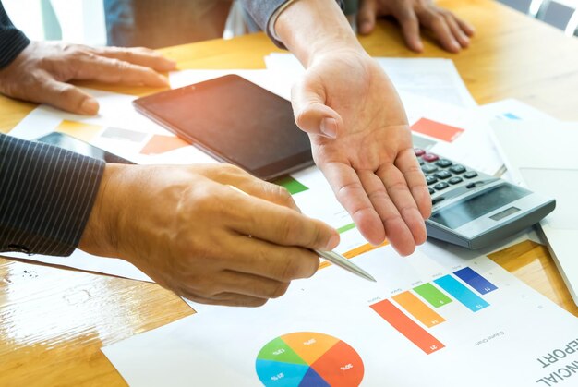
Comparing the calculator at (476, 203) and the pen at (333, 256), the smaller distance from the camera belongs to the pen.
